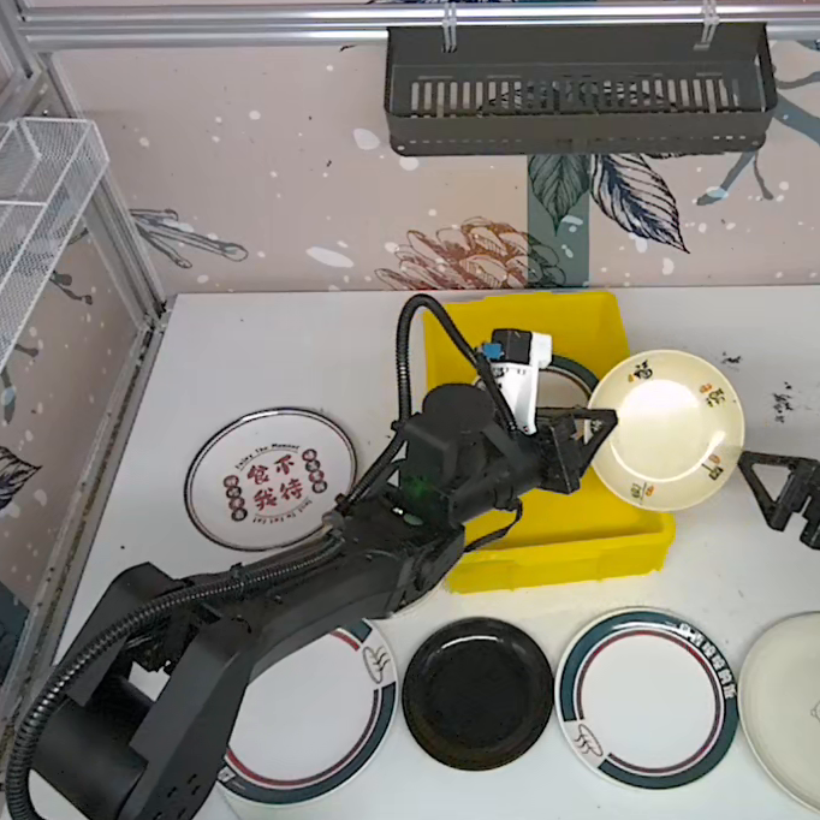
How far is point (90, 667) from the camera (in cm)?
43.0
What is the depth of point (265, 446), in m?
1.08
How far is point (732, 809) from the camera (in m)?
0.81
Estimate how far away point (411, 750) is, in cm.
84.0
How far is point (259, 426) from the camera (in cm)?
108.3
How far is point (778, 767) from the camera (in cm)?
82.8
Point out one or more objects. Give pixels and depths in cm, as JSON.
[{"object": "white plate green rim", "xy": [646, 697], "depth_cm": 86.5}, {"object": "black round plate", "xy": [477, 693], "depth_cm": 86.5}, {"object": "black hanging wire basket", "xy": [489, 88], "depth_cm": 97.6}]
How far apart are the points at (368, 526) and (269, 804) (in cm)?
34.0
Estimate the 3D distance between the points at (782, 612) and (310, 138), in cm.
79.4
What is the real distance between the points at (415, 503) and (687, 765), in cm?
38.1
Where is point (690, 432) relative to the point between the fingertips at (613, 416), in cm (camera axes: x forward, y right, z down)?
0.1, 7.4, 1.5
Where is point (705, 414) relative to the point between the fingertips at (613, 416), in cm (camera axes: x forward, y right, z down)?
0.9, 8.9, -0.2
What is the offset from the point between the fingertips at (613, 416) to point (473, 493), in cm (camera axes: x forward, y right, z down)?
-11.0, -12.8, 5.8
